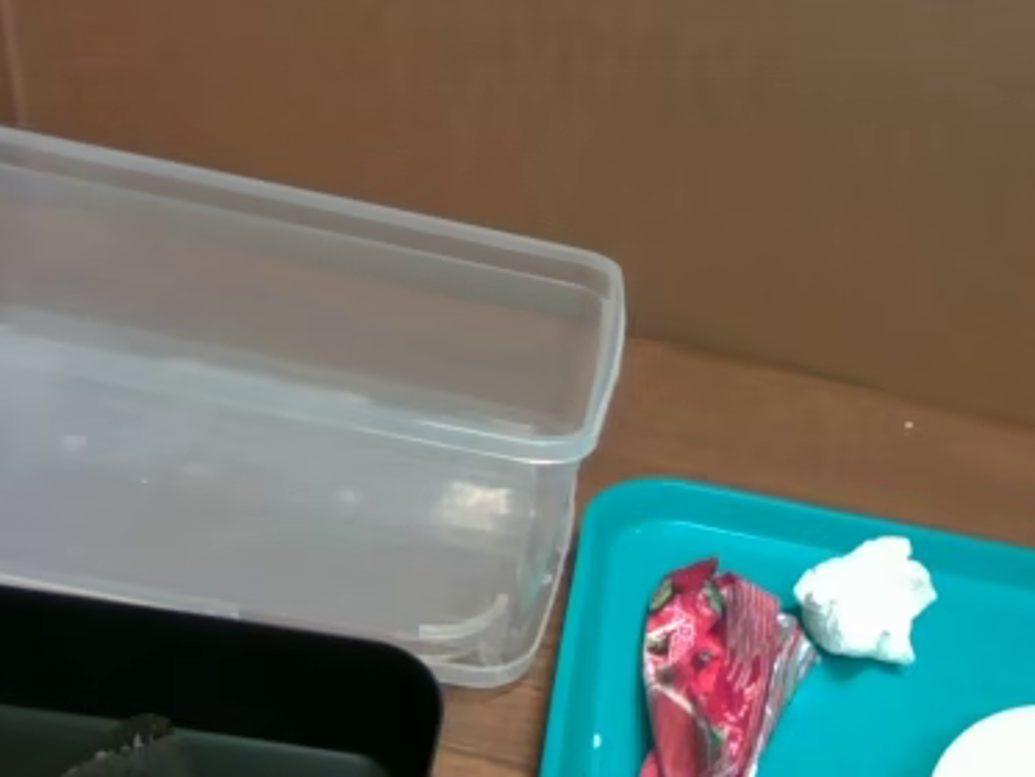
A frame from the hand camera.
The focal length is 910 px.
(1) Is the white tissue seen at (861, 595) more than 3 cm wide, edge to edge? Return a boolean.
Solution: true
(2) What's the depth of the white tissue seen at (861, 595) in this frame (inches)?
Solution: approx. 14.3 in
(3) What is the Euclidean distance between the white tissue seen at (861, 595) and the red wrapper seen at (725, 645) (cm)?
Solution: approx. 6.6 cm
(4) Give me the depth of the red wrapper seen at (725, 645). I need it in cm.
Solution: approx. 33.7 cm
